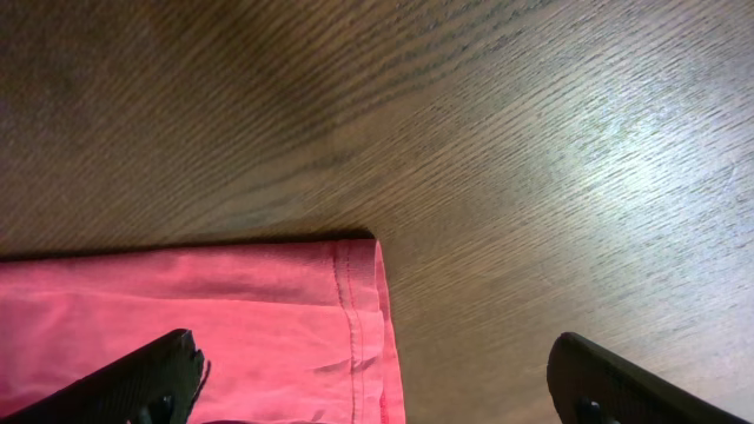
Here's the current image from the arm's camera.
Operator: If the end effector travels 170 mm straight along where it's pointed, does it stop short of the wrinkled cloth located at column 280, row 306?
Robot: nope
Operator: Please check if the fingers are aligned to the wrinkled cloth within 49 mm.
Robot: nope
